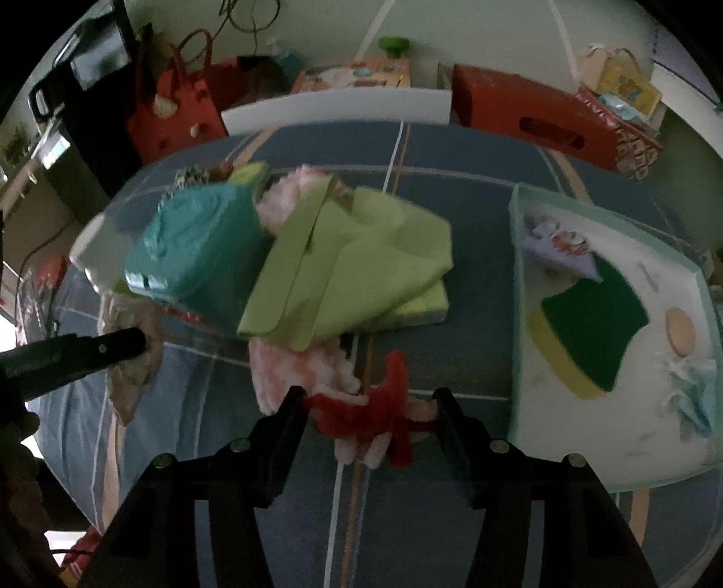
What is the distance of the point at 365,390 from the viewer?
16.1cm

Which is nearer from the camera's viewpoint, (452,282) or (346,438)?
(346,438)

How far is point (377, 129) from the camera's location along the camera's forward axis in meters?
0.308

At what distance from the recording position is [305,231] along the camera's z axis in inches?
6.51

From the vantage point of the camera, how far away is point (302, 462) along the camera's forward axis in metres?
0.145

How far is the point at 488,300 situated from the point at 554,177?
0.223 m

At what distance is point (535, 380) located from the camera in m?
0.151

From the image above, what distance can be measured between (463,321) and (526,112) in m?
0.447

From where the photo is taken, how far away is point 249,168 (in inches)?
9.79

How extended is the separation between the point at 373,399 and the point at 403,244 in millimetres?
95

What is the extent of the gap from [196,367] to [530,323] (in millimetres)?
237

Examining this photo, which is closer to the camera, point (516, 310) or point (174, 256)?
point (174, 256)

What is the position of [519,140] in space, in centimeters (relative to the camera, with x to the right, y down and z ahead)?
(22.0, -25.6, 29.3)

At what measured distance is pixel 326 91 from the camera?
1.065ft

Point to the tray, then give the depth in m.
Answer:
(520, 317), 0.143 m

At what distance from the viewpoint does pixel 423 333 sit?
0.571 feet

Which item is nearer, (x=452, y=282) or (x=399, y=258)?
(x=399, y=258)

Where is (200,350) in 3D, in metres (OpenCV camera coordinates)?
(-0.125, 0.024, 0.183)
